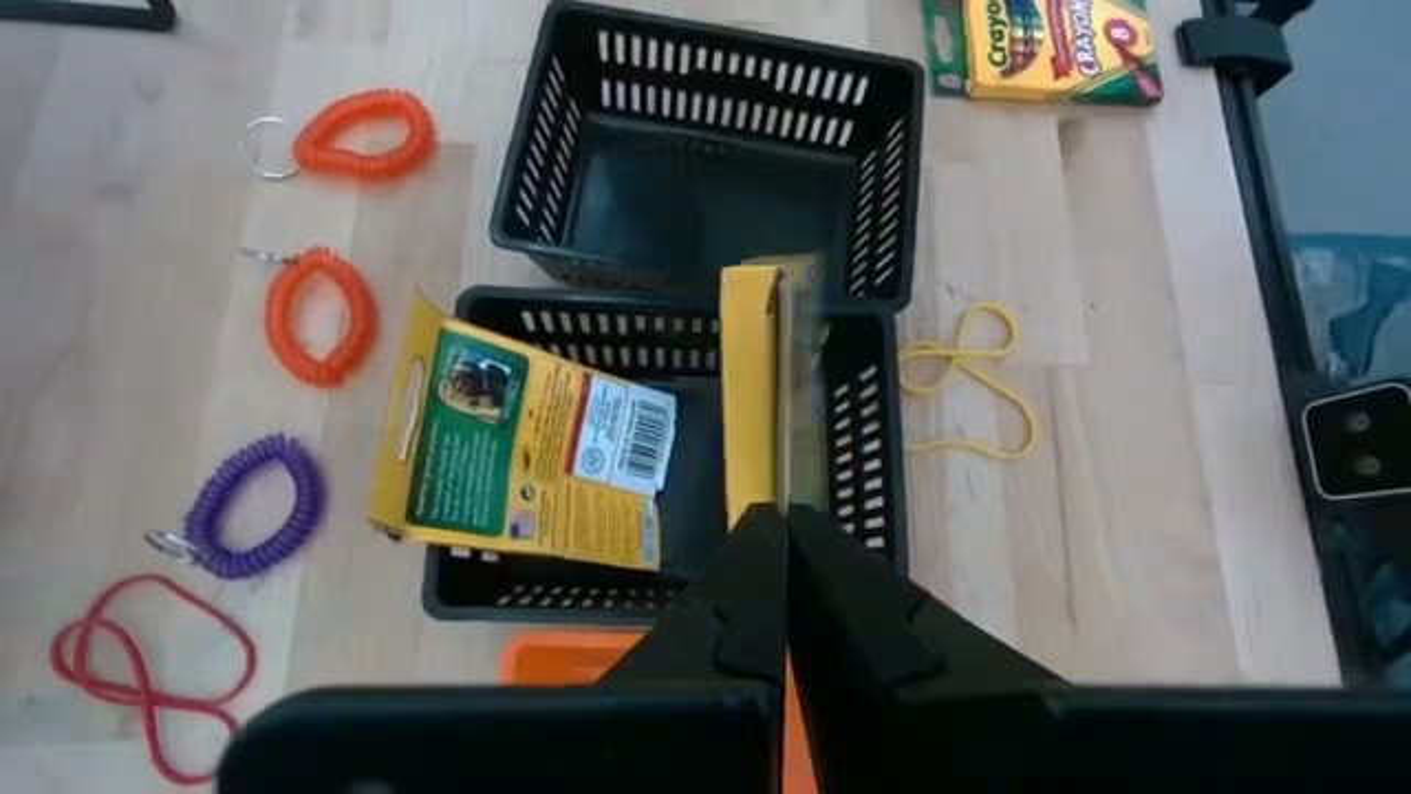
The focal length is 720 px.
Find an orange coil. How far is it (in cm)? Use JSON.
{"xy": [325, 371], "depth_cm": 28.6}
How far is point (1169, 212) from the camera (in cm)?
34.4
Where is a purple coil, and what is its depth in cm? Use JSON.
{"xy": [272, 451], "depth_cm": 27.7}
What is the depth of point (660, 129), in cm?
33.0
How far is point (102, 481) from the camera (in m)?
0.273
